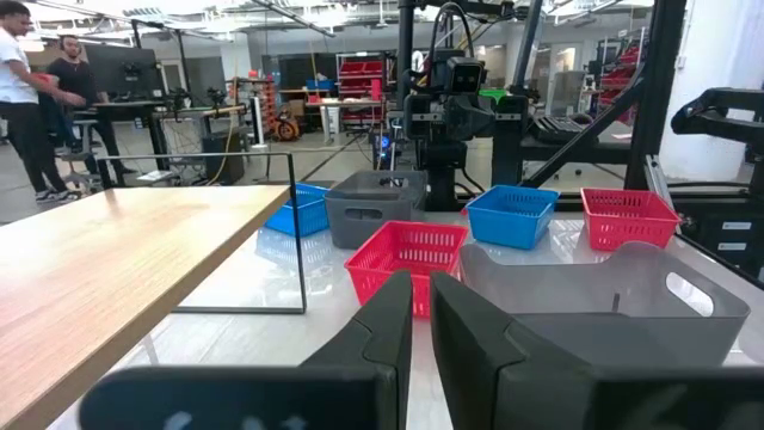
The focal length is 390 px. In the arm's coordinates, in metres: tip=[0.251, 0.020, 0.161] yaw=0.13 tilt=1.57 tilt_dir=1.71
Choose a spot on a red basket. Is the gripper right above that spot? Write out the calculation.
Red basket: at (414, 246)
Going straight down, the gripper lands at: (421, 414)
Error right in the picture ≈ 0.023 m
Error up in the picture ≈ 0.404 m
Picture right, in the arm's axes = (cos(yaw), sin(yaw)) = (cos(0.13), sin(0.13)) = (0.992, 0.130)
Picture up, in the arm's axes = (-sin(yaw), cos(yaw)) = (-0.130, 0.992)
Move = error right × picture right + error up × picture up = 0.023 × (0.992, 0.130) + 0.404 × (-0.130, 0.992) = (-0.030, 0.404) m
Goal = tip + move = (0.251, 0.020) + (-0.030, 0.404) = (0.221, 0.424) m
Distance to move = √((-0.030)² + 0.404²) = 0.405 m
Lined up (within 0.02 m)? 0.405 ≥ 0.02, so no
